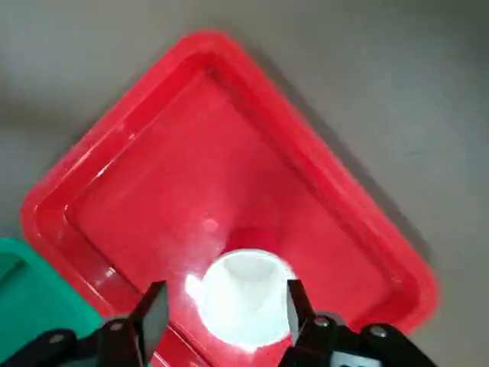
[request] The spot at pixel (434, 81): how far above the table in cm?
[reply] It's 0.0 centimeters up.
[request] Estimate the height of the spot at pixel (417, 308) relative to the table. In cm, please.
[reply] Its height is 4.0 centimeters.
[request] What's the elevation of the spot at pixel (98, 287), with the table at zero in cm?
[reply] It's 4.0 centimeters up.
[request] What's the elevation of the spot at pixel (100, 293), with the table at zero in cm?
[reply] Its height is 4.3 centimeters.
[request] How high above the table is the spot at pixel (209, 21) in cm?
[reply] Its height is 0.0 centimeters.
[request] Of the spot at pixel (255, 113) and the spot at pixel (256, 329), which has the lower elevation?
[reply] The spot at pixel (255, 113) is lower.
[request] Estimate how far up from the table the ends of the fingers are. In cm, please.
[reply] I'd estimate 14.5 centimeters.
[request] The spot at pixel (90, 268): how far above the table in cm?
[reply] It's 2.8 centimeters up.
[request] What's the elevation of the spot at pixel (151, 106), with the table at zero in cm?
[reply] It's 2.6 centimeters up.
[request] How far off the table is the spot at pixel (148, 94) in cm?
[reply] It's 3.9 centimeters up.
